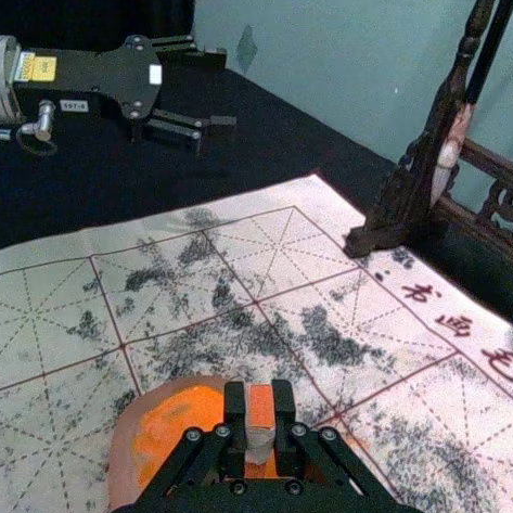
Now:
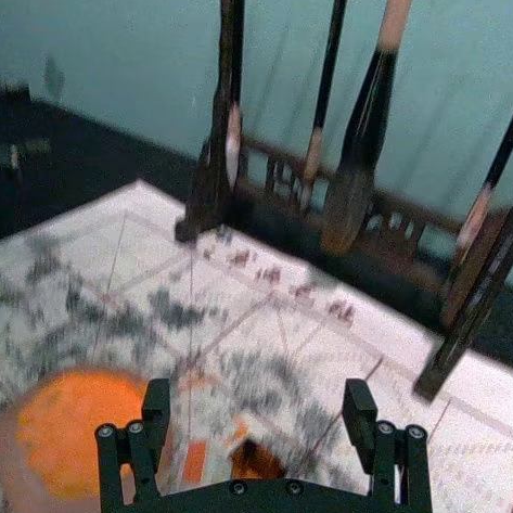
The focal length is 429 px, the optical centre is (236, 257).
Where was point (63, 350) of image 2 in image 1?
[200, 351]
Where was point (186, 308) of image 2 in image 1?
[343, 339]
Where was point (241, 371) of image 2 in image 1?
[401, 447]
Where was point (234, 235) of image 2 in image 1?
[416, 264]
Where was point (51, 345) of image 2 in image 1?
[189, 341]
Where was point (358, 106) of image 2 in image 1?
out of view
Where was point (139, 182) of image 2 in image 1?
[315, 176]
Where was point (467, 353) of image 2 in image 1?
out of view
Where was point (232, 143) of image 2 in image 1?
[450, 152]
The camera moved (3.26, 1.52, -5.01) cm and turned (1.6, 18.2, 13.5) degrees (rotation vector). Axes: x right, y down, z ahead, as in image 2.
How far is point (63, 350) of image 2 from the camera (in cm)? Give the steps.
Match in image 1: (200, 351)
Lens distortion: small
Corrected for the turn = (200, 351) rotated by (-1.6, -18.2, -13.5) degrees = (82, 394)
Disparity in y = 394 - 350 = 44 px
Pixels from centre = 394 - 257 = 137 px
Depth = (focal length * move down - pixels from centre * move ahead) / disparity = (429 * 1.52 - 137 * (-5.01)) / 44 = (652.08 - (-686.37)) / 44 = 1338.45 / 44 = 30.4 cm
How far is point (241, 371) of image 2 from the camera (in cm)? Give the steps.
Match in image 1: (401, 447)
Lens distortion: small
Corrected for the turn = (401, 447) rotated by (-1.6, -18.2, -13.5) degrees = (297, 420)
Disparity in x = 297 - 241 = 56 px
Pixels from centre = 297 - 236 = 61 px
Depth = (focal length * move right - pixels from centre * move ahead) / disparity = (429 * 3.26 - 61 * (-5.01)) / 56 = (1398.54 - (-305.61)) / 56 = 1704.15 / 56 = 30.4 cm
